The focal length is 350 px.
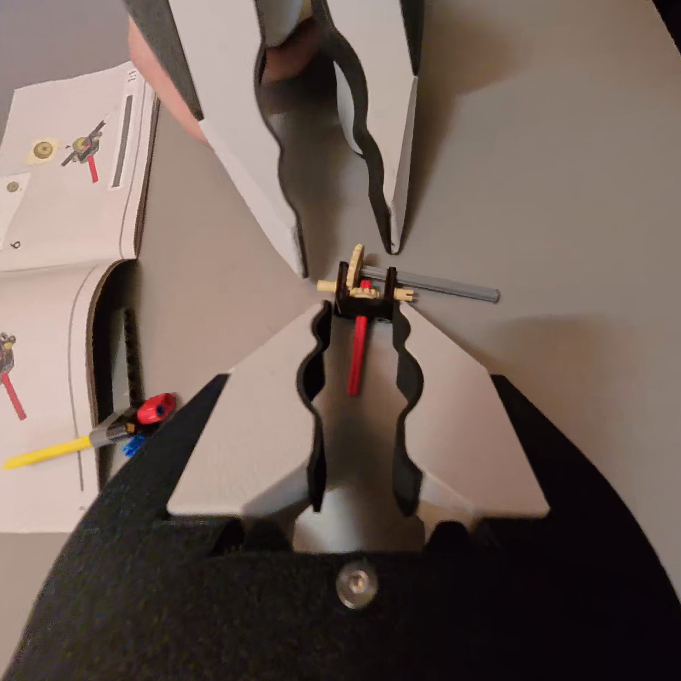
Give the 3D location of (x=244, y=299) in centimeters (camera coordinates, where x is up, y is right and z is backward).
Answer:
(1.9, -4.5, -17.0)

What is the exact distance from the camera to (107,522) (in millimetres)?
63

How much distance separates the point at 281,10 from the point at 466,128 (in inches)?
3.68

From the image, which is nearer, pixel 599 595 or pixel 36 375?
pixel 599 595

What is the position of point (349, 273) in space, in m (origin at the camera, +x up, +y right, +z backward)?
(0.027, 0.004, -0.144)

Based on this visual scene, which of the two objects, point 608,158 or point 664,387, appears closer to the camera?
point 664,387

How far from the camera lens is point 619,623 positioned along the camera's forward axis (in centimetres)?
4.7

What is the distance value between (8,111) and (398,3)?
264mm

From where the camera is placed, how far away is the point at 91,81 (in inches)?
9.13

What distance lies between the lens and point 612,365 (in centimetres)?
12.9

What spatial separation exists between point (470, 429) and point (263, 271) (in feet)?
0.416

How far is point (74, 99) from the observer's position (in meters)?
0.230

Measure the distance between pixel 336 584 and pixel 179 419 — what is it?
0.052 meters

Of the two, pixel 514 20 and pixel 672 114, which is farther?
pixel 514 20

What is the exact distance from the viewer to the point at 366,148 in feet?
0.456

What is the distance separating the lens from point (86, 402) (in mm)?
154

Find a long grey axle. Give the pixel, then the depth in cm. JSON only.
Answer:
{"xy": [440, 285], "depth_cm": 14.8}

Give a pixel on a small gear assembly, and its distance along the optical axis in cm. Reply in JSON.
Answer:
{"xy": [363, 294], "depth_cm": 14.2}

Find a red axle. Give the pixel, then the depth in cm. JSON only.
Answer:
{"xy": [356, 355], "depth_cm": 14.4}

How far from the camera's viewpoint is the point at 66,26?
25.4 cm
